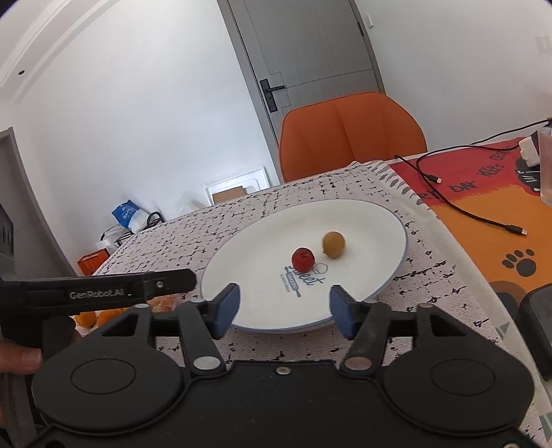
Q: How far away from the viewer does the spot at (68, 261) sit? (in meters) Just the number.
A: 2.045
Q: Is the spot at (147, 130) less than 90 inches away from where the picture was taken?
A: yes
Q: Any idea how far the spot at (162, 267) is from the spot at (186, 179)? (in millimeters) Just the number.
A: 1597
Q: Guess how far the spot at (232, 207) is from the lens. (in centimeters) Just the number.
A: 53.6
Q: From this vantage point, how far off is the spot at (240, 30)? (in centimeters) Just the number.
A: 132.7
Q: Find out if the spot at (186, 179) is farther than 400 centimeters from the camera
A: no
